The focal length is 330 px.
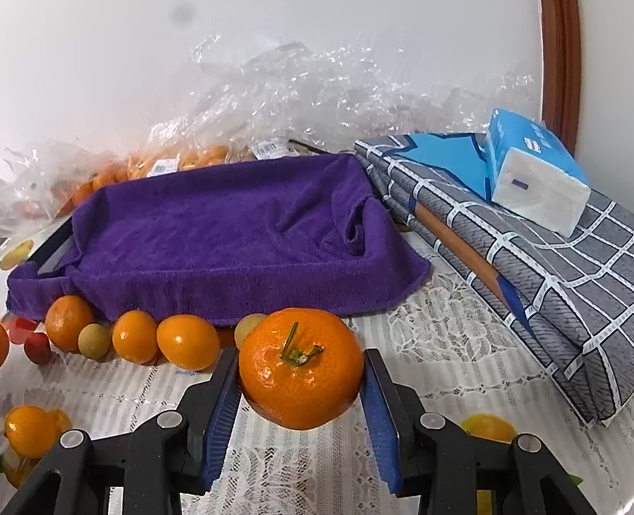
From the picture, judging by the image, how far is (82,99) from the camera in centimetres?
44.7

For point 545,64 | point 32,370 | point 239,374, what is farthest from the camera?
point 545,64

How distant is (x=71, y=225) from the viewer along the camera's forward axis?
0.31m

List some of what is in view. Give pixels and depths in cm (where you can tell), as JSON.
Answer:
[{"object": "folded grey checked cloth", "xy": [593, 272]}, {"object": "small red fruit", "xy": [37, 347], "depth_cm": 17.4}, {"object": "green stem", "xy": [296, 356], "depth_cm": 9.5}, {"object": "tissue pack", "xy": [534, 179], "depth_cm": 22.8}, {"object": "purple towel", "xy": [229, 233], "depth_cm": 29.4}]

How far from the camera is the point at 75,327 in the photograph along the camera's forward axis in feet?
0.60

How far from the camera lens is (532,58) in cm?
41.7

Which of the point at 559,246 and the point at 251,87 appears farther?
the point at 251,87

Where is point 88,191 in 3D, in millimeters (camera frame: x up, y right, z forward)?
(107, -352, 423)

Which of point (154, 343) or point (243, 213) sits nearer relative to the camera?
point (154, 343)

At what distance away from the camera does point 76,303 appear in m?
0.19

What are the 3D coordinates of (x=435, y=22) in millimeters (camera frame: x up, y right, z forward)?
(369, 189, 405)

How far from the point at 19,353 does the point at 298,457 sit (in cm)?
24.5

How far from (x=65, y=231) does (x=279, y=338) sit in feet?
1.12

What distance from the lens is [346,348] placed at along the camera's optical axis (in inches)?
3.95

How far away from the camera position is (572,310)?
5.26 inches

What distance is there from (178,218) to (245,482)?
0.28 m

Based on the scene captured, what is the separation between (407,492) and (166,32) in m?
0.60

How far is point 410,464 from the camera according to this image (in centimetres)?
6.2
